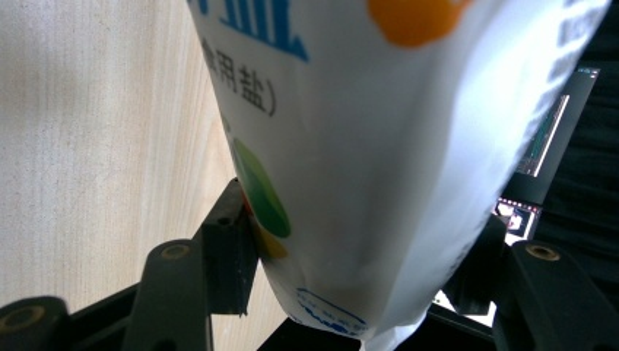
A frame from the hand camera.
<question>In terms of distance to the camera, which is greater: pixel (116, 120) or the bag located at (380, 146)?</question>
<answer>pixel (116, 120)</answer>
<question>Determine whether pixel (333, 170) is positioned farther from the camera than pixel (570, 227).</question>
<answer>no</answer>
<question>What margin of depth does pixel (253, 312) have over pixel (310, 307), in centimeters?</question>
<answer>27.3 centimeters</answer>
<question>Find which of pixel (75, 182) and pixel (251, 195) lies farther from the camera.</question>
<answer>pixel (75, 182)</answer>
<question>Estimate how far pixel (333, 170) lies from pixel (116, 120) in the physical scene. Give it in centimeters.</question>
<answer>15.1 centimeters</answer>
